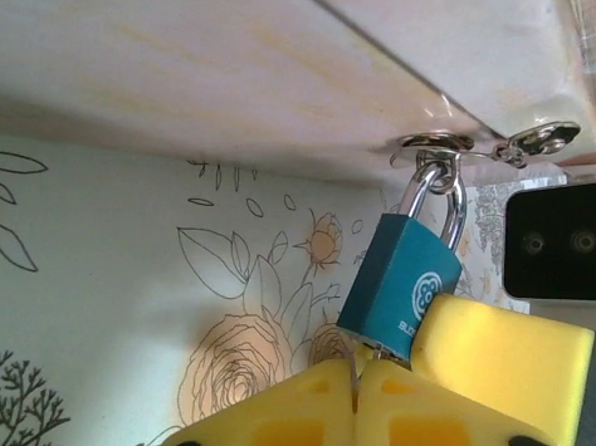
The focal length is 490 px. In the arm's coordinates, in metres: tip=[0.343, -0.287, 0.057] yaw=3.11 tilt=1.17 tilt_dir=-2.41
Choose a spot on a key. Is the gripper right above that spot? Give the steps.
Key: at (353, 368)
Spot straight below the gripper: (203, 375)
Error right in the image ~ -0.007 m, after correcting for the viewing angle (in raw pixels, the point is right of the landing spot)
Error up in the image ~ 0.004 m
Image right, in the arm's axes = (cos(yaw), sin(yaw)) = (cos(3.11), sin(3.11)) = (-1.000, 0.032)
Image up, in the arm's axes = (-sin(yaw), cos(yaw)) = (-0.032, -1.000)
Move = error right * image right + error up * image up = -0.007 * (-1.000, 0.032) + 0.004 * (-0.032, -1.000) = (0.007, -0.004) m
New position = tip + move = (0.343, -0.287) + (0.007, -0.004) = (0.350, -0.291) m
Distance to move = sqrt(0.007**2 + (-0.004)**2) = 0.008 m
Lined up (within 0.02 m)? 0.008 < 0.02, so yes
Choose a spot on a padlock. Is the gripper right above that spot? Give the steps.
Padlock: at (399, 283)
Spot straight below the gripper: (203, 375)
Error right in the image ~ -0.003 m
Error up in the image ~ 0.019 m
Image right, in the arm's axes = (cos(yaw), sin(yaw)) = (cos(3.11), sin(3.11)) = (-1.000, 0.032)
Image up, in the arm's axes = (-sin(yaw), cos(yaw)) = (-0.032, -1.000)
Move = error right * image right + error up * image up = -0.003 * (-1.000, 0.032) + 0.019 * (-0.032, -1.000) = (0.002, -0.019) m
New position = tip + move = (0.343, -0.287) + (0.002, -0.019) = (0.345, -0.306) m
Distance to move = sqrt(0.002**2 + (-0.019)**2) = 0.019 m
Lined up (within 0.02 m)? 0.019 < 0.02, so yes
